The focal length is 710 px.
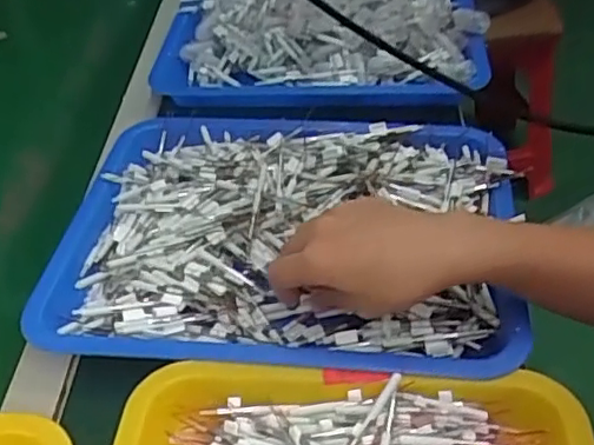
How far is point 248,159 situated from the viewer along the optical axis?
0.572 meters

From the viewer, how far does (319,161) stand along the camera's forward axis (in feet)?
1.818

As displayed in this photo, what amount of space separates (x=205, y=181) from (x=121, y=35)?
0.533 metres

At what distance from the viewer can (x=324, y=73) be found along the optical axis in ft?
2.209

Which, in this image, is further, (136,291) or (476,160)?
(476,160)

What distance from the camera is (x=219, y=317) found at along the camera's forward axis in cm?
47.9

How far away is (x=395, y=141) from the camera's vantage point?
57.6 centimetres

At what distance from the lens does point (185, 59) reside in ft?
2.346

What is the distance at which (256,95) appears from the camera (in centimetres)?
67.0

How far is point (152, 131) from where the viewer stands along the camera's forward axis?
0.624 m

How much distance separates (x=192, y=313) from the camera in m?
0.478

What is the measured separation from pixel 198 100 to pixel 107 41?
16.18 inches

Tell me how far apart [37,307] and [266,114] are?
0.871 feet

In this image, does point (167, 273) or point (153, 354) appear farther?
point (167, 273)

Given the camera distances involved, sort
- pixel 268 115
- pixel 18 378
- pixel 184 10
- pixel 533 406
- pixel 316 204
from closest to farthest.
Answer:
1. pixel 533 406
2. pixel 18 378
3. pixel 316 204
4. pixel 268 115
5. pixel 184 10

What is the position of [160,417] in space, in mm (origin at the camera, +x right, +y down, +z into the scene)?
(-81, 116, 426)

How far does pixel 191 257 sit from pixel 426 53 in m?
0.327

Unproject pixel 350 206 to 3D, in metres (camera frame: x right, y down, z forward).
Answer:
(0.033, -0.010, 0.442)

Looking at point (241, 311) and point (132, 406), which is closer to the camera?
point (132, 406)

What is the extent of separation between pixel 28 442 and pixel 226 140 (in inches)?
11.63

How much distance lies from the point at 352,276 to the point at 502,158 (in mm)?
207

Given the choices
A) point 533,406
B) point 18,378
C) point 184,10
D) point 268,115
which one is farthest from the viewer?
point 184,10

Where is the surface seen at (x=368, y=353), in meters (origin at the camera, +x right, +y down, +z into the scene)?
(0.044, 0.081, 0.440)
